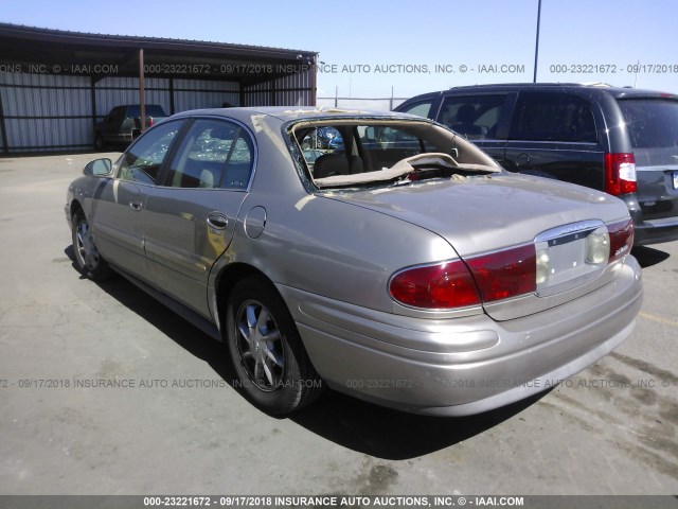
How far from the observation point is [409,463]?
104 inches

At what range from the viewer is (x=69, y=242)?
695 centimetres

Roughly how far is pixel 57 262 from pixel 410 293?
4990 millimetres

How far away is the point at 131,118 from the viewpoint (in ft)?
68.0

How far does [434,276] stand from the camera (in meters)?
2.21

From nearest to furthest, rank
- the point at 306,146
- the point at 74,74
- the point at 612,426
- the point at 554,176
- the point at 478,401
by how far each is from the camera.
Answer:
the point at 478,401, the point at 612,426, the point at 306,146, the point at 554,176, the point at 74,74

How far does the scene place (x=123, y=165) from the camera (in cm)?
451

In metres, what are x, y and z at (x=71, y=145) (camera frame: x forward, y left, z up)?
(22.89, 10.73, 4.36)

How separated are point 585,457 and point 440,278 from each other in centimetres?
123

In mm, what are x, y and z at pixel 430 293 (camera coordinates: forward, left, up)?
(2217, -356, -150)

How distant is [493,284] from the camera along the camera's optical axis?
2.31 meters

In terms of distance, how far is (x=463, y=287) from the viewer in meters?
2.25

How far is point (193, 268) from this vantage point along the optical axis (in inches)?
132

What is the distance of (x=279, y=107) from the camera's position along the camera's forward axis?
3555 mm

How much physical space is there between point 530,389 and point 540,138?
377 centimetres

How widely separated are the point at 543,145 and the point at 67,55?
18339mm

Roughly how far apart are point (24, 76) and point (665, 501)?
78.7ft

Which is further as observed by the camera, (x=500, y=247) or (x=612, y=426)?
(x=612, y=426)

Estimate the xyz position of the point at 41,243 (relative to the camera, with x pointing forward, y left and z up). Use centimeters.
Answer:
(688, 358, 13)

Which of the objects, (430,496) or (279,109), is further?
(279,109)

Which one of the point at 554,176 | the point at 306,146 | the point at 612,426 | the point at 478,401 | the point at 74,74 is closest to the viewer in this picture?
the point at 478,401

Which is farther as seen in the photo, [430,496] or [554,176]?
[554,176]

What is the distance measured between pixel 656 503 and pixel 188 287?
2.62 meters
